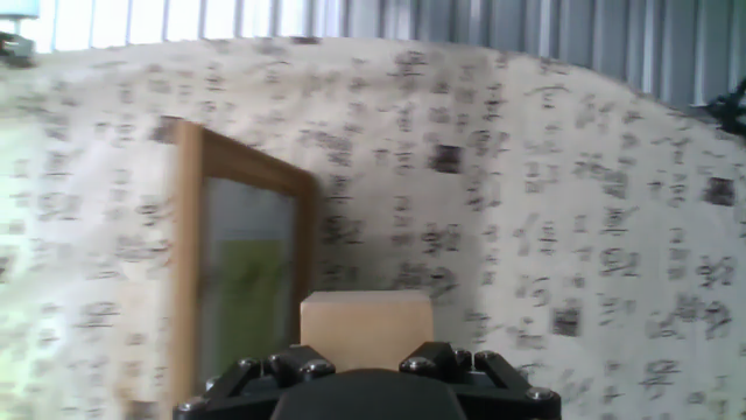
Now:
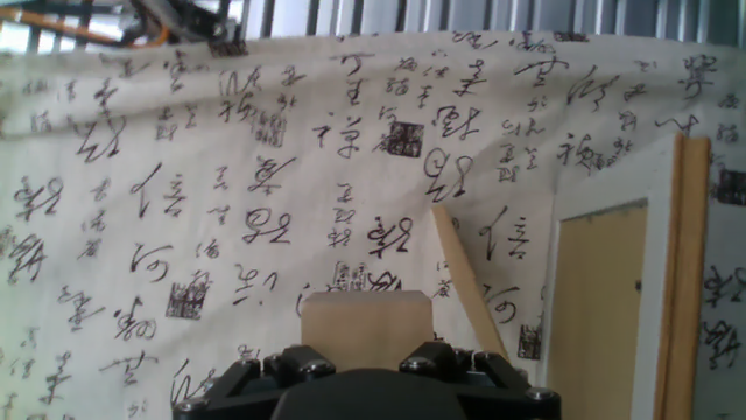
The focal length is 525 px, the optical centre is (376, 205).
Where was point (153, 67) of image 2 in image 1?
out of view
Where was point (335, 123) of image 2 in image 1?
[113, 119]
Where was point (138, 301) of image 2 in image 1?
out of view
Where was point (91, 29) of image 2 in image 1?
out of view
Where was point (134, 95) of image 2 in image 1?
out of view
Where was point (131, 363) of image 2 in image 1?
out of view
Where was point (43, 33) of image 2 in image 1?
out of view
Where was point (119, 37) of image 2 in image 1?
out of view
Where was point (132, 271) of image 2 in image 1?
out of view
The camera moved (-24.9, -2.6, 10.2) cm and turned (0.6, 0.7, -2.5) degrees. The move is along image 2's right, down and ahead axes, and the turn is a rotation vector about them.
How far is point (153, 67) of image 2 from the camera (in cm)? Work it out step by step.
Match in image 1: out of view, so can't triangulate
Estimated depth ≈ 45.5 cm
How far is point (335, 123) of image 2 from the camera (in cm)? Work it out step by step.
Match in image 1: (113, 119)
Lens distortion: small
Corrected for the turn = (113, 119) rotated by (-0.6, -0.7, 2.5) degrees = (109, 113)
Disparity in x = 109 - 335 = -226 px
Pixels from centre = 109 - 376 = -267 px
Depth = (focal length * move right - pixels from centre * move ahead) / disparity = (525 * (-24.9) - (-267) * 10.2) / (-226) = (-13072.5 - (-2723.4)) / (-226) = -10349.1 / (-226) = 45.8 cm
